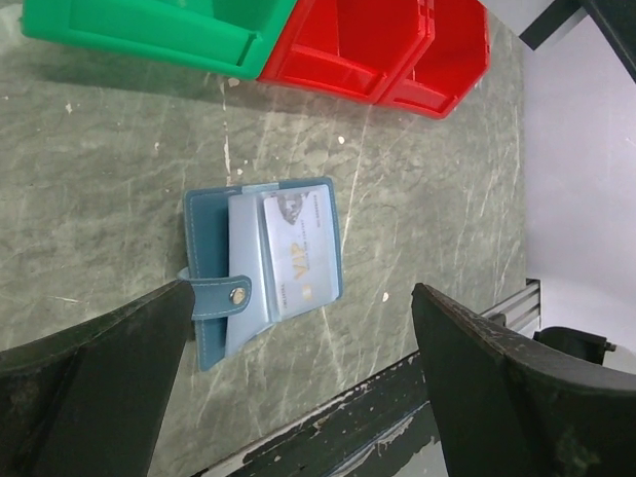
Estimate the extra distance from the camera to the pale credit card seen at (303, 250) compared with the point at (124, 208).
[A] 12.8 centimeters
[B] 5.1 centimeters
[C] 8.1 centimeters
[C] 8.1 centimeters
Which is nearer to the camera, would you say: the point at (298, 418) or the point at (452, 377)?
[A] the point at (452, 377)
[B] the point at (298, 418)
[A] the point at (452, 377)
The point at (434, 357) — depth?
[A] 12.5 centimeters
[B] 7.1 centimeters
[A] 12.5 centimeters
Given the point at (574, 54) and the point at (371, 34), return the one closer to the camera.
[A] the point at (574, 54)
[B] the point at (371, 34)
[B] the point at (371, 34)
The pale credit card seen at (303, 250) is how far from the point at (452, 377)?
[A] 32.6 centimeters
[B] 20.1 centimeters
[B] 20.1 centimeters
